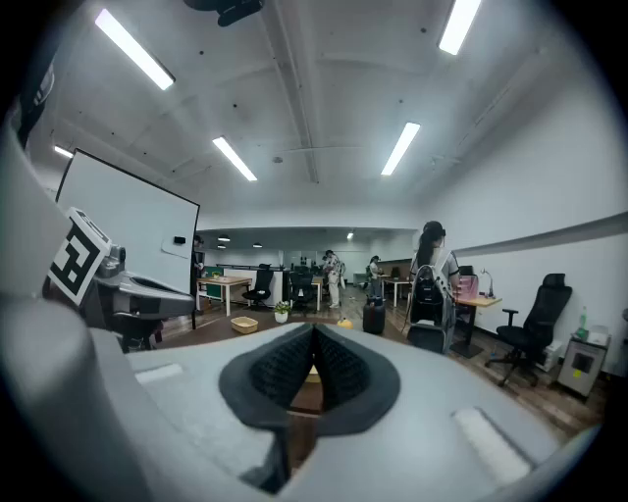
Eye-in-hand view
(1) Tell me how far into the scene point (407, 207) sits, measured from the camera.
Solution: around 342.8 centimeters
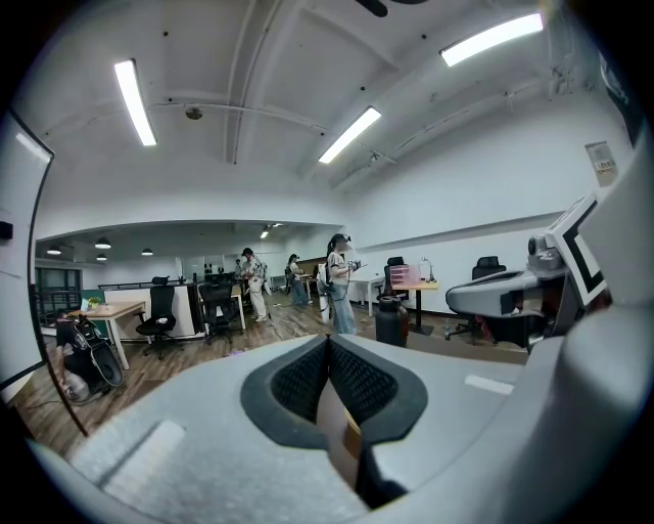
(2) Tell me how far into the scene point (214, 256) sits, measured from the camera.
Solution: around 465.7 centimeters
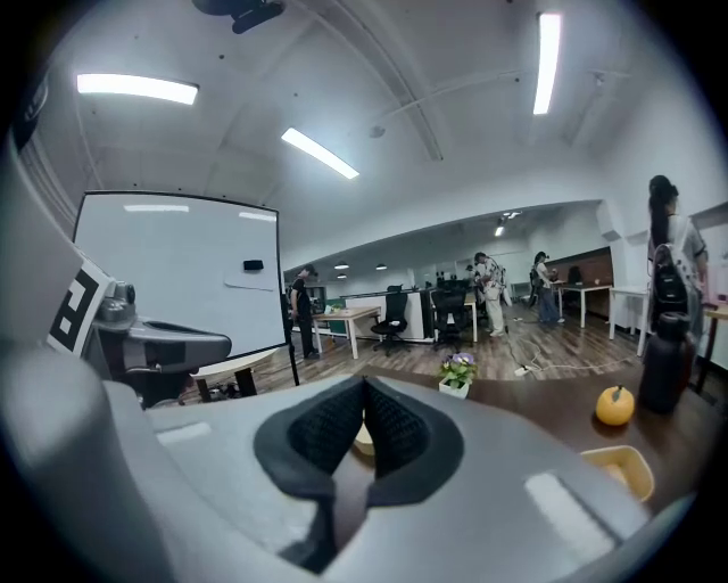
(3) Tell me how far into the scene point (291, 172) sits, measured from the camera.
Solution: around 278.9 centimeters
